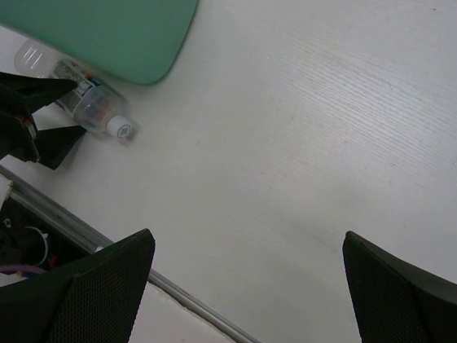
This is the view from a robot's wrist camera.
Please say whether the bottle seen at <94, 102> lies to the right of the robot's hand. (yes/no)
It may not be in the frame, in which case answer "missing".
No.

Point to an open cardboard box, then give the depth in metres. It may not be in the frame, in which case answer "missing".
missing

